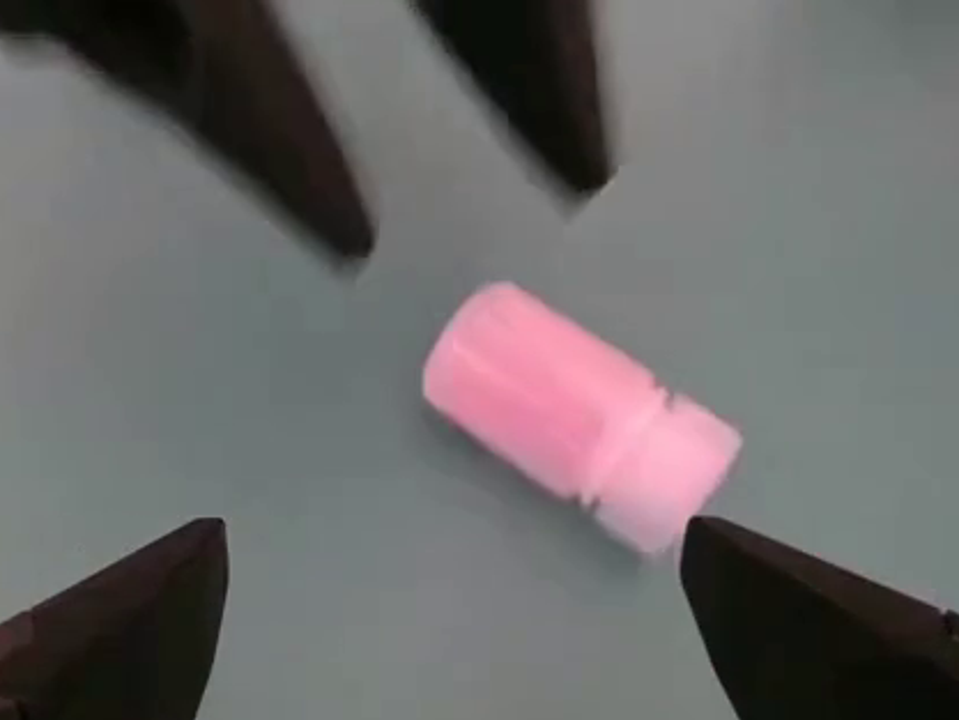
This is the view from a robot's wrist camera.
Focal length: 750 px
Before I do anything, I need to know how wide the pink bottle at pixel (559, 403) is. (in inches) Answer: ~1.3 in
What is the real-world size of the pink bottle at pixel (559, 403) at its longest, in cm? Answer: ~6.3 cm
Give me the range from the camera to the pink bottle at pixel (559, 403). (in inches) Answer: ~6.1 in
